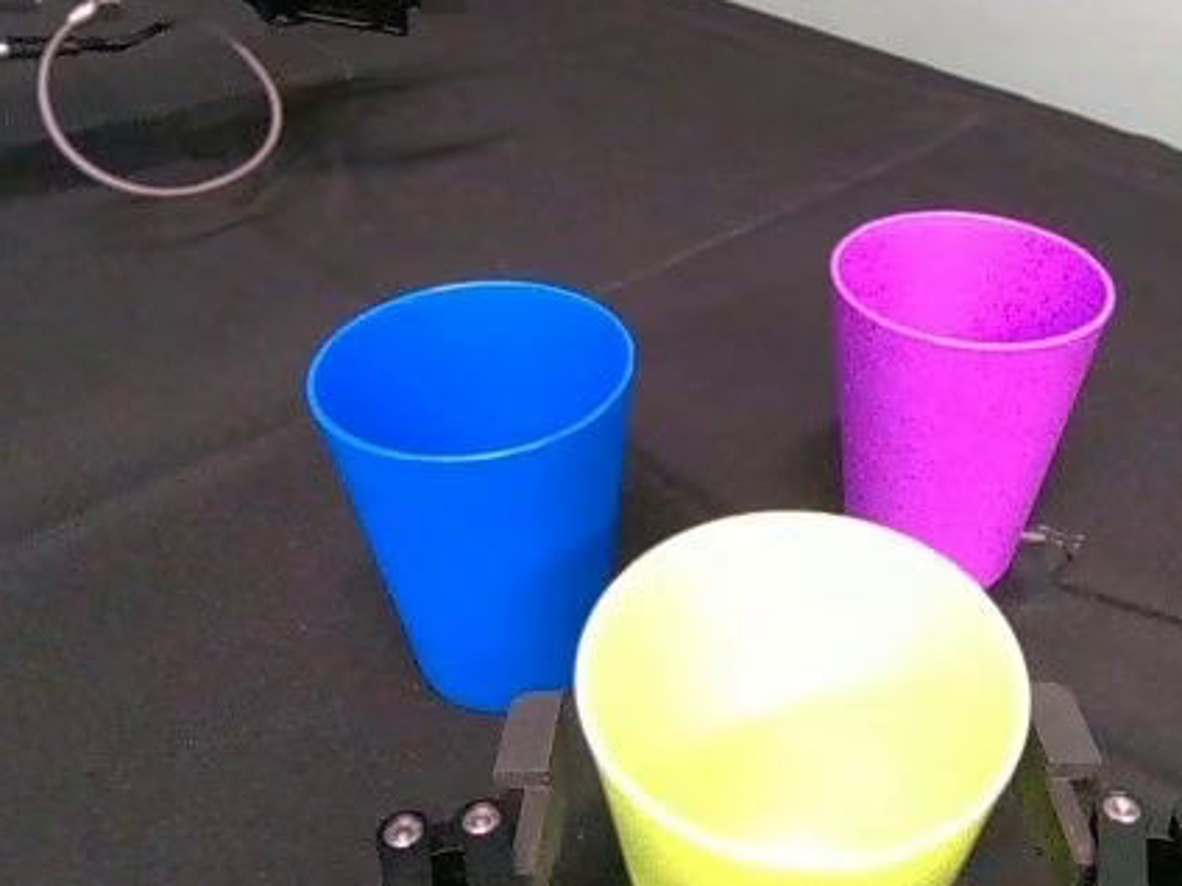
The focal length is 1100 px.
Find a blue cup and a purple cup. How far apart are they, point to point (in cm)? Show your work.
Blue cup: at (472, 399), depth ~ 25.5 cm
Purple cup: at (974, 316), depth ~ 29.1 cm
Gap across the image ~ 12.7 cm
Depth gap = 29.1 - 25.5 = 3.6 cm
Distance = sqrt(gap across the image**2 + depth gap**2) = sqrt(12.7**2 + 3.6**2) = 13.2 cm
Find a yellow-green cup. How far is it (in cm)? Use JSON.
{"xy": [807, 697], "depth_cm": 18.9}
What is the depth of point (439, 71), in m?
0.590
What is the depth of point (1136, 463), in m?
0.325
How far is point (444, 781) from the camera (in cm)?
23.3
